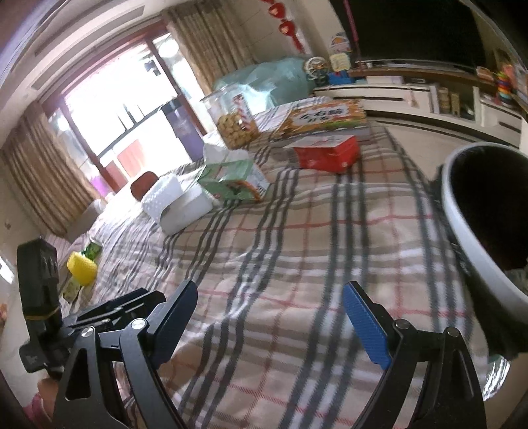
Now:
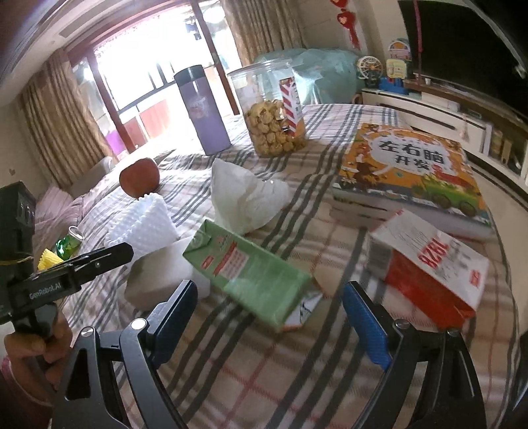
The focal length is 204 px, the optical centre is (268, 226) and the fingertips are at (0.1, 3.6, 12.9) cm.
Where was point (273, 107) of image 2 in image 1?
[233, 115]
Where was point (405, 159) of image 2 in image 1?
[314, 119]
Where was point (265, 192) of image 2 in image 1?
[234, 156]
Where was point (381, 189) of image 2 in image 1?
[295, 135]
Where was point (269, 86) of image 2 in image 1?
[228, 103]
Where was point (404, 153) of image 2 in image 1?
[314, 117]
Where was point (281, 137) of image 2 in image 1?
[242, 133]
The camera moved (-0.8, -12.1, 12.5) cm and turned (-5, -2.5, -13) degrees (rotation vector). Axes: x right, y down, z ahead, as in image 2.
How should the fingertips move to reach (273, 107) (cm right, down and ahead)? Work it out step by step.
Match in image 1: (233, 115)
Lens distortion: too large to triangulate
Estimated depth ≈ 25.7 cm
Right of the camera ≈ 0.8 cm
Down from the camera ≈ -17.2 cm
From the fingertips = (right, down, depth) - fingertips = (0.8, -17.2, 25.7) - (0.1, 3.6, 12.9) = (0.7, -20.8, 12.8) cm
Would the fingertips close on that exact spot? no
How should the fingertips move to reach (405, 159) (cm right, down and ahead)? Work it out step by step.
Match in image 1: (314, 119)
Lens distortion: too large to triangulate
Estimated depth ≈ 17.5 cm
Right of the camera ≈ 14.8 cm
Down from the camera ≈ -7.2 cm
From the fingertips = (right, down, depth) - fingertips = (14.8, -7.2, 17.5) - (0.1, 3.6, 12.9) = (14.7, -10.8, 4.6) cm
Would the fingertips close on that exact spot? no
